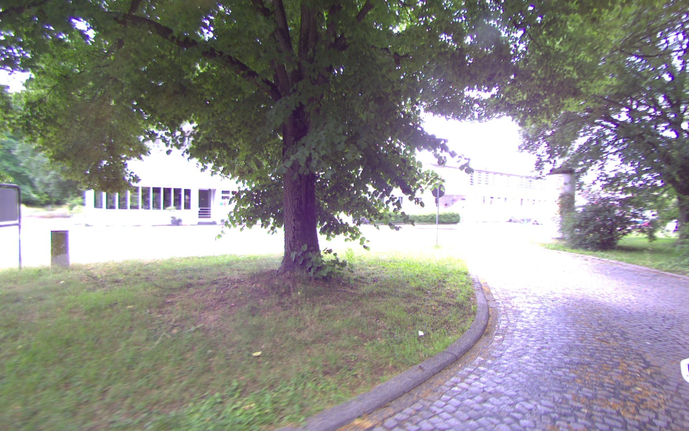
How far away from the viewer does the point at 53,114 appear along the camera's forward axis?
6.83 meters

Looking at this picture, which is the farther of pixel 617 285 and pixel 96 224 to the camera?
pixel 96 224

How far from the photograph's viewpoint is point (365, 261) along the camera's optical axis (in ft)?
32.5

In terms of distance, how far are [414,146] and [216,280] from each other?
4332mm

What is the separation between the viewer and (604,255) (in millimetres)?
12912

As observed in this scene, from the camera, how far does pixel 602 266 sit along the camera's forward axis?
1057 centimetres

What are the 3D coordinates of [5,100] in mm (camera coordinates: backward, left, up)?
(-6512, 6038, 1956)

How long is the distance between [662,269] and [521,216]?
182 feet

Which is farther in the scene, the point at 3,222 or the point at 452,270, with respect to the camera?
the point at 452,270

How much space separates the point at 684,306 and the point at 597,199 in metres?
11.0

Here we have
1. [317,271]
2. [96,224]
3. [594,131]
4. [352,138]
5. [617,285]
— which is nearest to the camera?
[352,138]

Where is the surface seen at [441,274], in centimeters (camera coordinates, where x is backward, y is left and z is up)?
(-863, -231, -134)

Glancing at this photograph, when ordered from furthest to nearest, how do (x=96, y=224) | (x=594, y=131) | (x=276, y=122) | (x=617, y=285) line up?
1. (x=96, y=224)
2. (x=594, y=131)
3. (x=617, y=285)
4. (x=276, y=122)

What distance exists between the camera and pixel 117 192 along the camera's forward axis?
736 cm

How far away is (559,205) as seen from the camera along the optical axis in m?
18.4

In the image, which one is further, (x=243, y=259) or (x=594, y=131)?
(x=594, y=131)

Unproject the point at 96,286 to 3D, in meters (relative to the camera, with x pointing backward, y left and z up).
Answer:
(-6.26, 4.26, -1.18)

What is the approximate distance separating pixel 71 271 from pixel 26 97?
10.8 ft

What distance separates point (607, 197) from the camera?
15.1 m

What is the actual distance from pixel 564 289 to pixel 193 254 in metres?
10.1

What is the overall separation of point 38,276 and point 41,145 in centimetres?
239

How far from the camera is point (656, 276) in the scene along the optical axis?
29.9ft

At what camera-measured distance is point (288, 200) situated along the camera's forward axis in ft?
21.6
